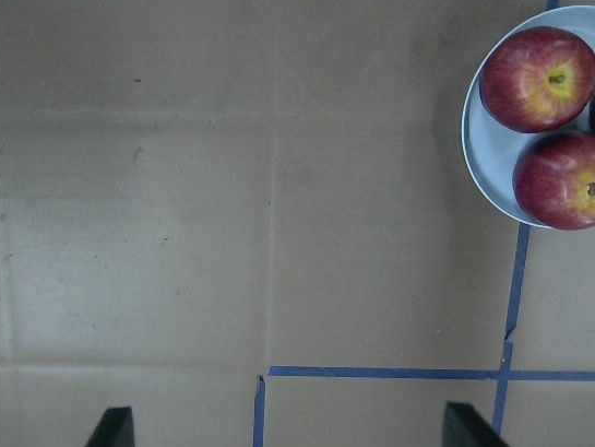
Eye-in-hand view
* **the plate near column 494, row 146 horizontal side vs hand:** right
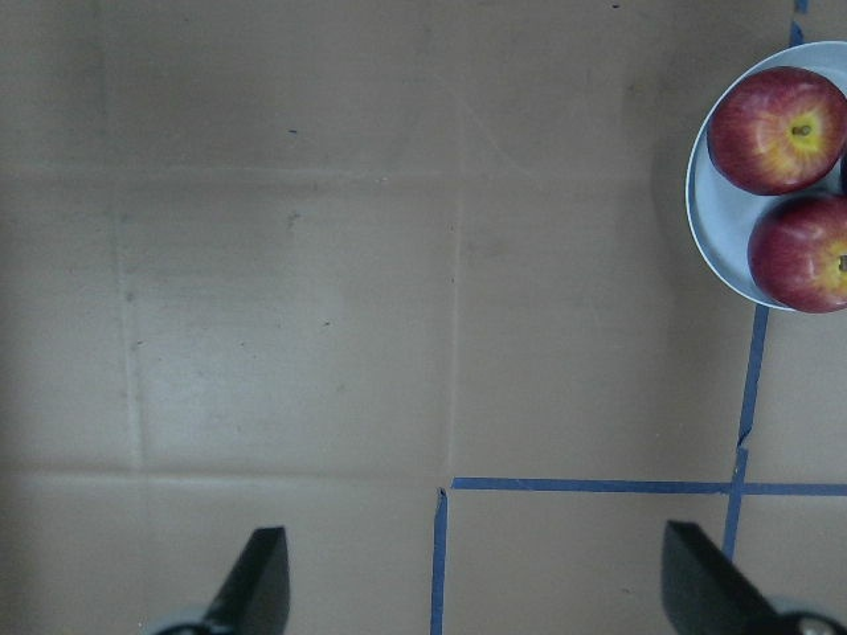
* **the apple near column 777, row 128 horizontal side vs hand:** right
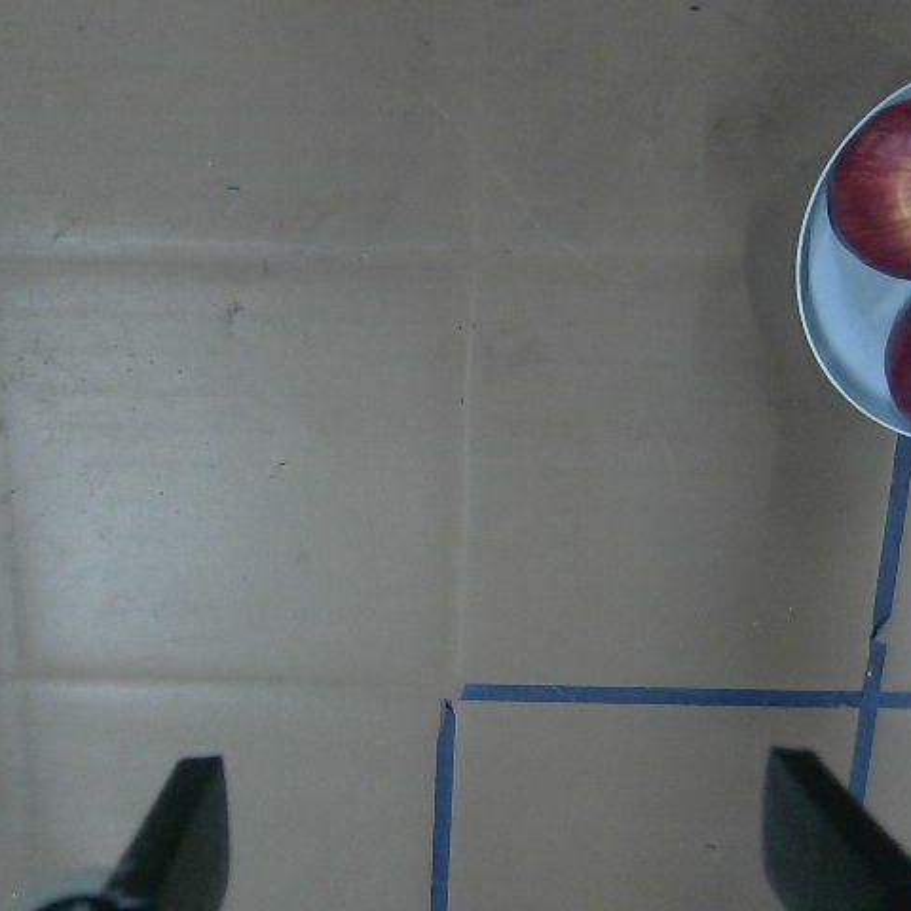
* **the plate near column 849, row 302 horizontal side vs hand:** right
